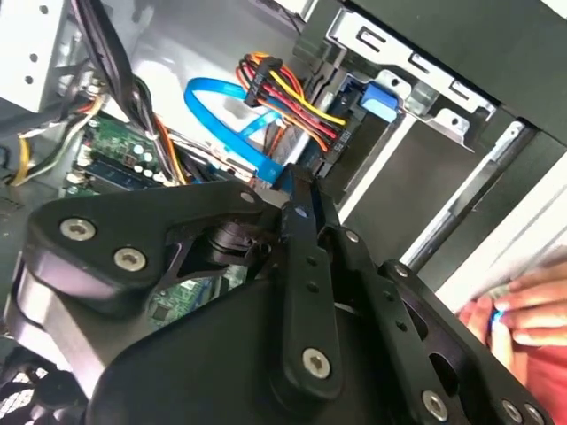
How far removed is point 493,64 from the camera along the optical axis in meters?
0.142

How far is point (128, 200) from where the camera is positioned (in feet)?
0.274

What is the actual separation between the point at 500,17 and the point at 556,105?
0.047 metres

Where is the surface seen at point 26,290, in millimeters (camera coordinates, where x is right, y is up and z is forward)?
(-50, -16, 67)

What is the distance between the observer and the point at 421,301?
106 millimetres

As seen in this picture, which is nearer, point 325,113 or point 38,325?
point 38,325

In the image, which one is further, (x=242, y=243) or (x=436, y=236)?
(x=436, y=236)

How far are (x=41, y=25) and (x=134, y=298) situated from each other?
138 millimetres

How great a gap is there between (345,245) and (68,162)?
310 millimetres

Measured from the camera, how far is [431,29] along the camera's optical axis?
5.33 inches

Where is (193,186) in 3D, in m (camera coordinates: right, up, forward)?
(-0.025, 0.007, 0.101)

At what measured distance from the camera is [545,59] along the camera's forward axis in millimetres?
141

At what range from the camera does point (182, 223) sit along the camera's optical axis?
8.7cm

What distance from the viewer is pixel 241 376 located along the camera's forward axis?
0.062 meters

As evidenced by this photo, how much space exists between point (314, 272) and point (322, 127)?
0.323 ft

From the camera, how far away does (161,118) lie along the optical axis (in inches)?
12.56

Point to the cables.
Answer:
[292, 98]

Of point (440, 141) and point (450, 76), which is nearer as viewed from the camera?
point (450, 76)
